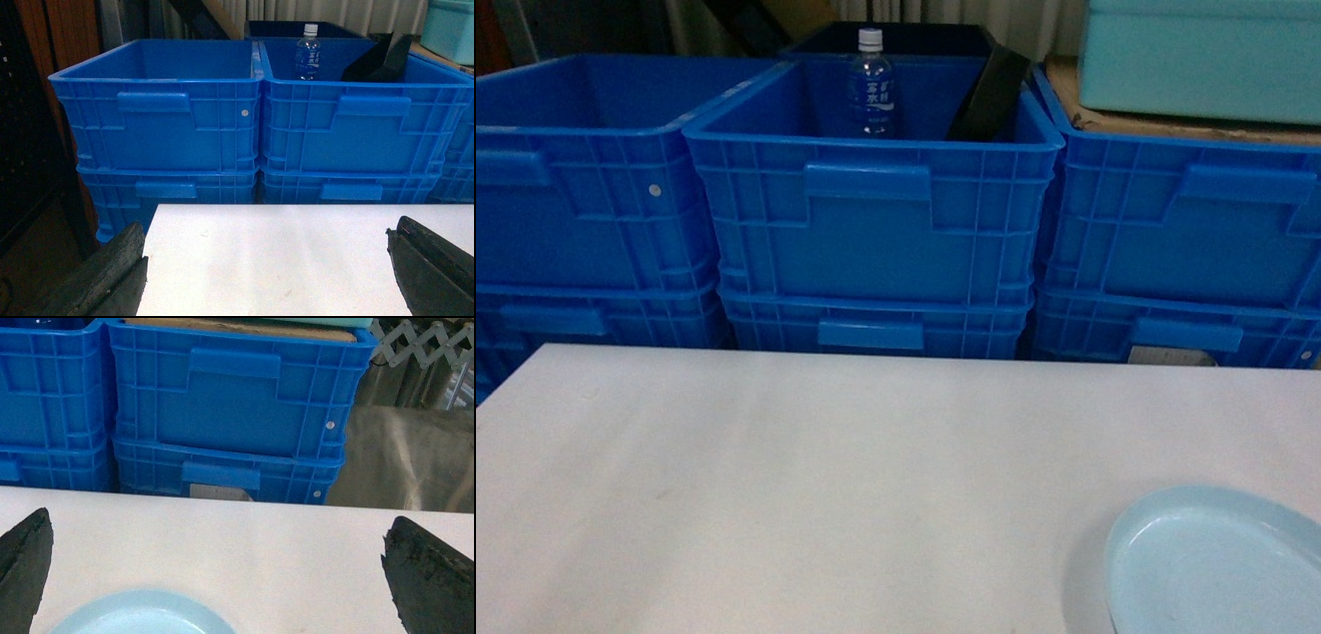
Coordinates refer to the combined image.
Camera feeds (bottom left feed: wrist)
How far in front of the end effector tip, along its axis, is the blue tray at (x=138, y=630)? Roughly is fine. 14 cm
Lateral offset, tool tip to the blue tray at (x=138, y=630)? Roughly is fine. left by 5 cm
